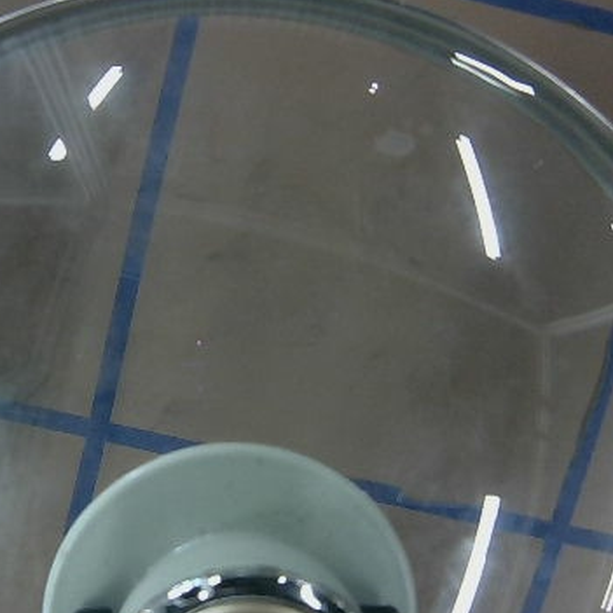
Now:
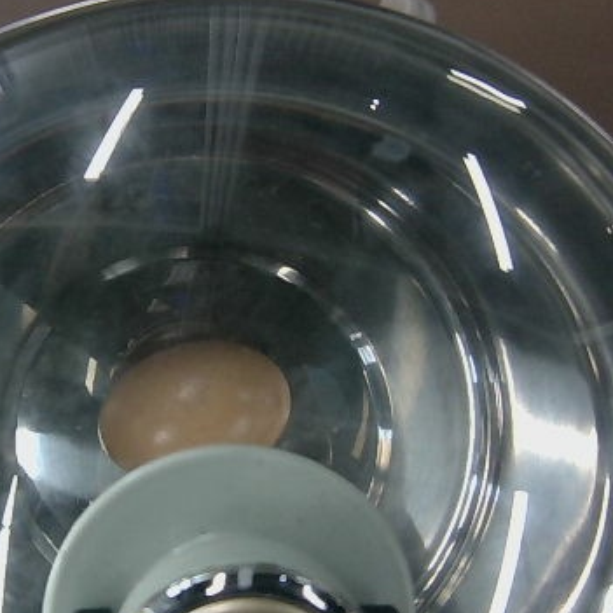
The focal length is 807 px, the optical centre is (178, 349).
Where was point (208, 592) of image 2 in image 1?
moved
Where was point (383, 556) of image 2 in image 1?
moved
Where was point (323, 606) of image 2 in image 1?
moved
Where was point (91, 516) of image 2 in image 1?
moved
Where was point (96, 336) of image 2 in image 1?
out of view
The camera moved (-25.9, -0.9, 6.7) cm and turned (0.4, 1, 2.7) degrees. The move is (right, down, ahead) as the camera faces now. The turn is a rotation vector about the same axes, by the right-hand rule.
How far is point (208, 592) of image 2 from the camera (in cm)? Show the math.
Same point in image 1: it moved, so can't triangulate
Depth ≈ 12.5 cm
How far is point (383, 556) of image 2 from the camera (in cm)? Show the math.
Same point in image 1: it moved, so can't triangulate
Depth ≈ 14.8 cm
